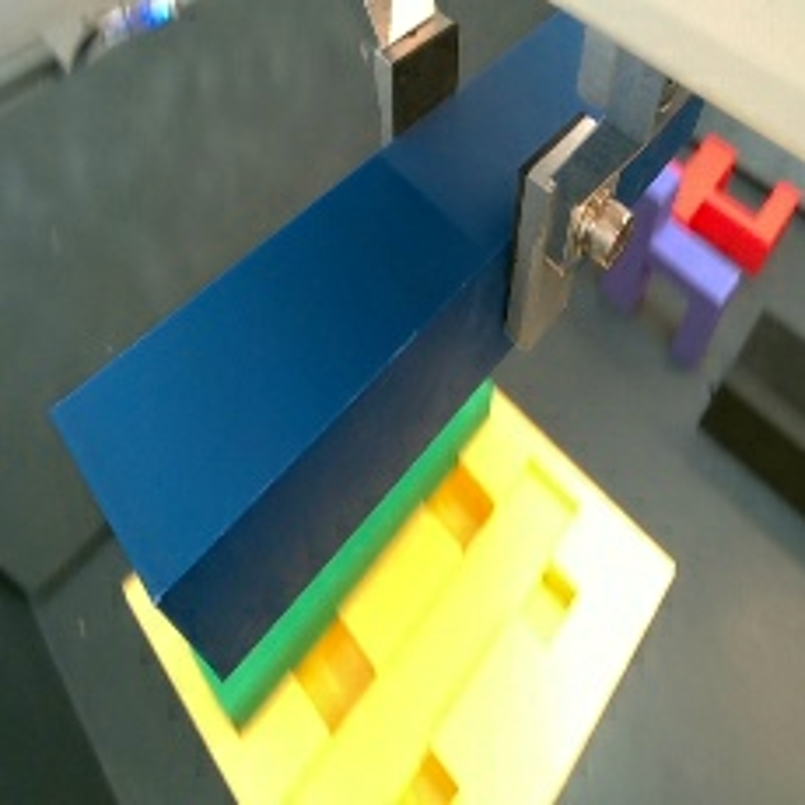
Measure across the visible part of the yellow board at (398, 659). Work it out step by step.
Physical size: about 25.8 cm
Edges: (211, 755), (645, 535)
Size in pixels = sqrt((645 - 211)^2 + (755 - 535)^2) = 487 px
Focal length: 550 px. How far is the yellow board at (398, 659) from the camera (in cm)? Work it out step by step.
Distance = focal length * physical size / size in pixels = 550 * 25.8 / 487 = 29.1 cm
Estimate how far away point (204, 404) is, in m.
0.108
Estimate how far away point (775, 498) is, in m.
0.397
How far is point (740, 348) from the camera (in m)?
0.458
